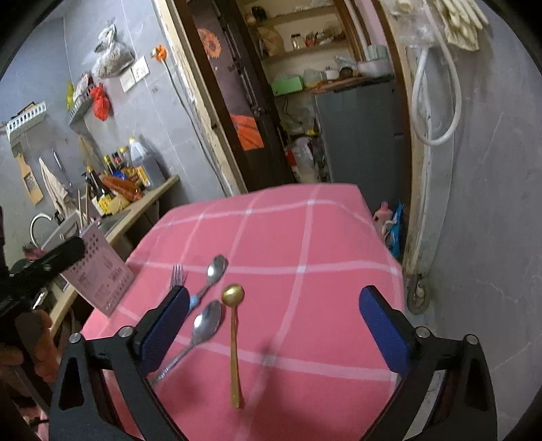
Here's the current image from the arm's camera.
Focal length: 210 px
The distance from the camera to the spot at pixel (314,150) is 152.9 cm.
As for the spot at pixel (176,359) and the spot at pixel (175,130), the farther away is the spot at pixel (175,130).
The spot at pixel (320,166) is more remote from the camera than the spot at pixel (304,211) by 130.6 cm.
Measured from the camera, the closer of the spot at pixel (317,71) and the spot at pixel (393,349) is the spot at pixel (393,349).
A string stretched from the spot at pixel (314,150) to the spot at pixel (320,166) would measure 13.9 cm.
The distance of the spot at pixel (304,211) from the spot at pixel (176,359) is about 24.2 cm.
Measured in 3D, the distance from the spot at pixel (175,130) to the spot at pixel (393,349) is 85.0 cm.
